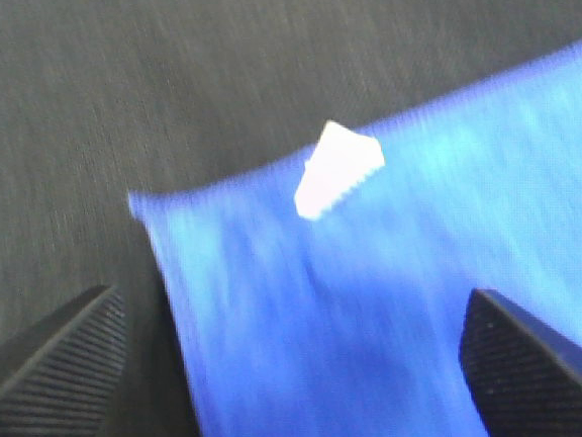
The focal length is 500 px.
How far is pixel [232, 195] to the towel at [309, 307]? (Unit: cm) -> That's roughly 5.0 cm.
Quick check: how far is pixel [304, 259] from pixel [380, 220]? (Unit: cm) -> 3.0 cm or so.
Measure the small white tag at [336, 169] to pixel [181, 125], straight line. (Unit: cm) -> Just about 6.3 cm.
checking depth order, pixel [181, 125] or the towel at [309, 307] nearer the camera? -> The towel at [309, 307], it seems.
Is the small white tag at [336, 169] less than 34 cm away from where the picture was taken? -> Yep
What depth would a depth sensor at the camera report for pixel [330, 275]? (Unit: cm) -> Pixel [330, 275] sits about 16.8 cm away.
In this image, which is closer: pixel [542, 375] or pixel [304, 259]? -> I'd say pixel [542, 375].
